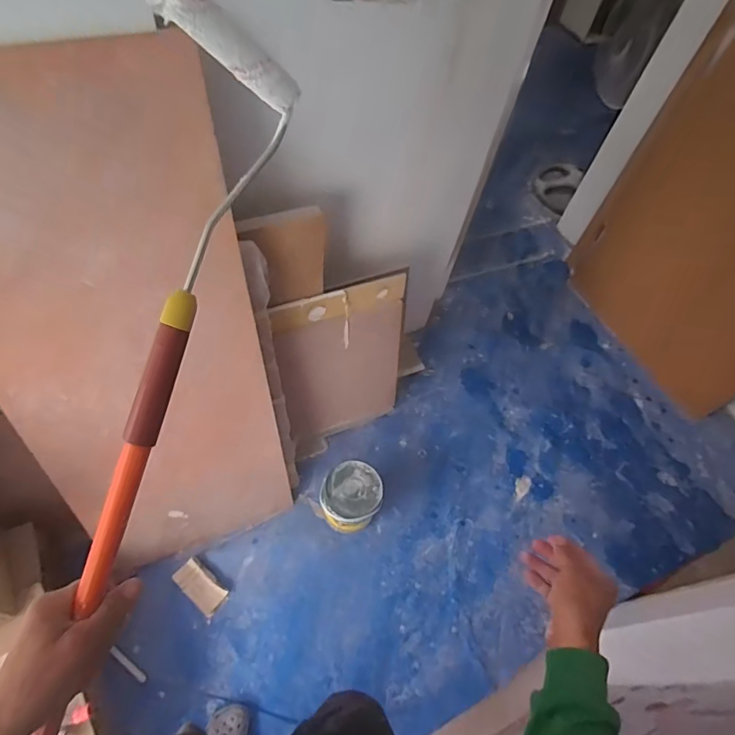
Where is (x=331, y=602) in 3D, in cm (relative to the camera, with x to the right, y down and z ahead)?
(-10.5, 68.0, 132.9)

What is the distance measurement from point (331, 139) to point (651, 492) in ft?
4.780

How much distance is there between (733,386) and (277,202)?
1586mm

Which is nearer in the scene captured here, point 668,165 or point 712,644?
point 712,644

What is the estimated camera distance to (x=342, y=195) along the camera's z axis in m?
1.205

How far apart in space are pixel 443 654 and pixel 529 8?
5.224 feet

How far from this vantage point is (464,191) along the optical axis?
1411mm

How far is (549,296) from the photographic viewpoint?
2.035 m

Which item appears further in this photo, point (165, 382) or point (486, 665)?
point (486, 665)

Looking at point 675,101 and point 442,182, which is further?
point 675,101

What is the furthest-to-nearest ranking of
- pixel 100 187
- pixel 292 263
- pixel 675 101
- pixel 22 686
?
pixel 675 101 > pixel 292 263 > pixel 100 187 > pixel 22 686

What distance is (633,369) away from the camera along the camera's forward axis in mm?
1889

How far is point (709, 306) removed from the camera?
65.73 inches

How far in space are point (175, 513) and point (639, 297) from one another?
5.895 feet

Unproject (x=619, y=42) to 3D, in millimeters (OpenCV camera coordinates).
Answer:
(1031, -1334, 2082)

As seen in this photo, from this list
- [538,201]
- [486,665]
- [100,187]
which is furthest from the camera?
[538,201]

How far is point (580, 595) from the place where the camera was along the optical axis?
1.641 ft

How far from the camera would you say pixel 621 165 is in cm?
203.6

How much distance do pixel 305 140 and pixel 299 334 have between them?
0.482 metres

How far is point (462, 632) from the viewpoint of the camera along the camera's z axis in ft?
4.344

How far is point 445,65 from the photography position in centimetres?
110.1

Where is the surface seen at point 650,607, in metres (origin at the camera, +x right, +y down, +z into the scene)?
(0.736, 0.631, 1.253)

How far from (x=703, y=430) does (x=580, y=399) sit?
41.8 cm
